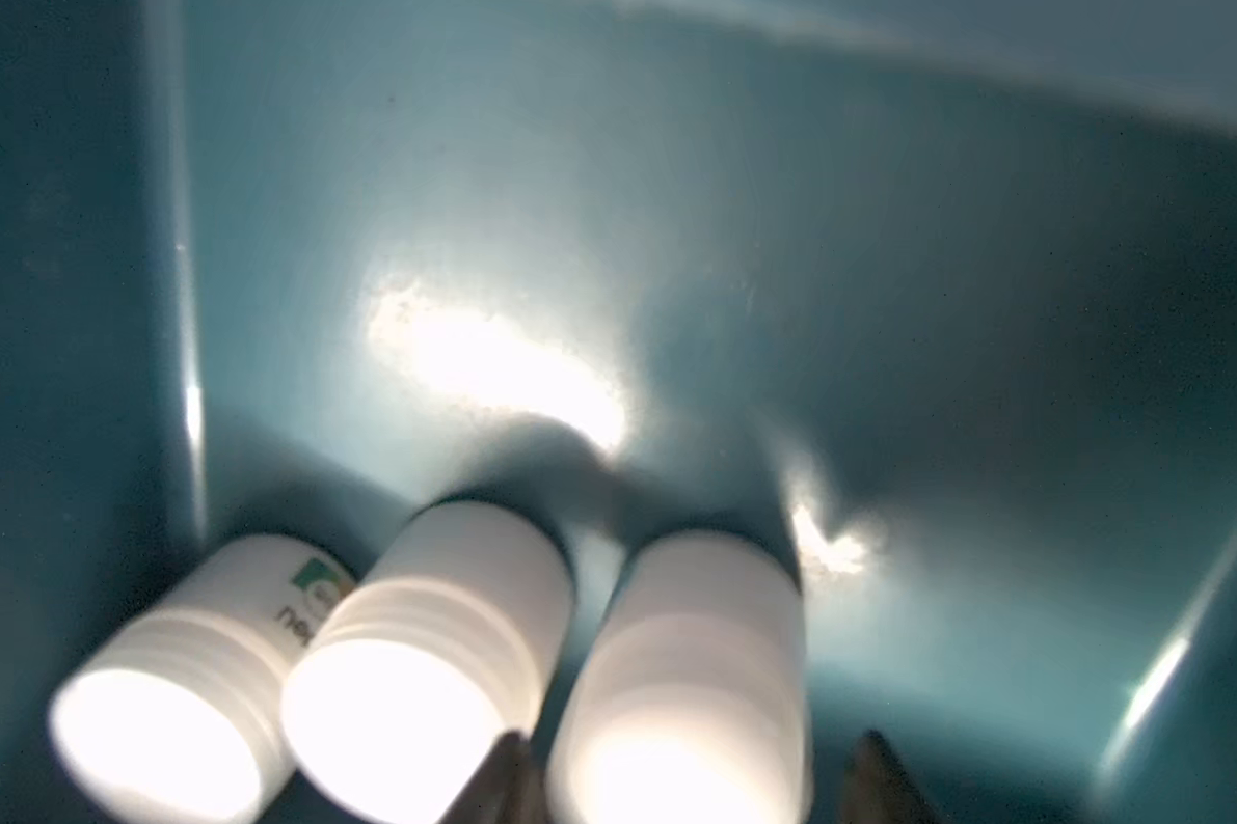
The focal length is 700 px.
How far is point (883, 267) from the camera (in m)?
0.102
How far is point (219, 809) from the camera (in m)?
0.106
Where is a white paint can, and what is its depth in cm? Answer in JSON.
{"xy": [686, 722], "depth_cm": 9.2}
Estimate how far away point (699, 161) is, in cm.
9.9
